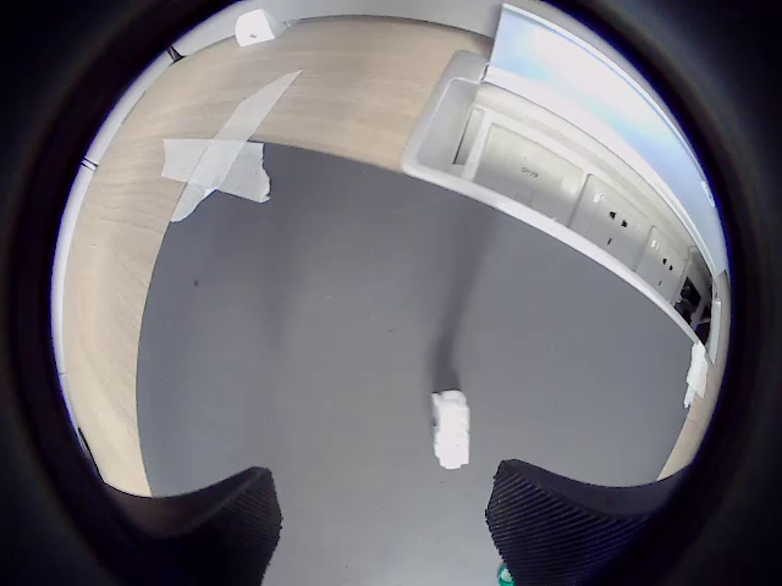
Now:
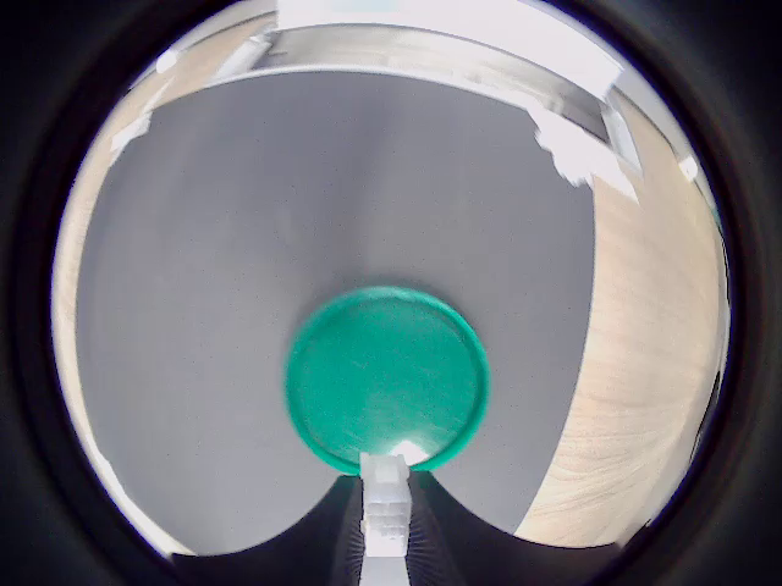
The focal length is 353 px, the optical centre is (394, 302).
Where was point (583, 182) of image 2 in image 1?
[689, 403]
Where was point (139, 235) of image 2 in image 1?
[330, 449]
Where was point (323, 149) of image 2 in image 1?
[594, 409]
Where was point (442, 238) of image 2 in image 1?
[623, 473]
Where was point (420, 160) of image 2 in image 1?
[639, 418]
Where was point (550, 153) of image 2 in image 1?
[687, 387]
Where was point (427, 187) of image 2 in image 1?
[633, 441]
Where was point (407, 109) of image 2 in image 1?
[649, 361]
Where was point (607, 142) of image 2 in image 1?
[709, 339]
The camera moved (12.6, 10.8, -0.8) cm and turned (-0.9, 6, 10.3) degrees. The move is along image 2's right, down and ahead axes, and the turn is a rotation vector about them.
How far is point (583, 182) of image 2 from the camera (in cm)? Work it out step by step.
Same point in image 1: (689, 403)
Lens distortion: too large to triangulate
Depth by eye ≈ 15.7 cm
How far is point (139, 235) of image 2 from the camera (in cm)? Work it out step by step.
Same point in image 1: (330, 449)
Lens distortion: too large to triangulate
Depth by eye ≈ 14.0 cm
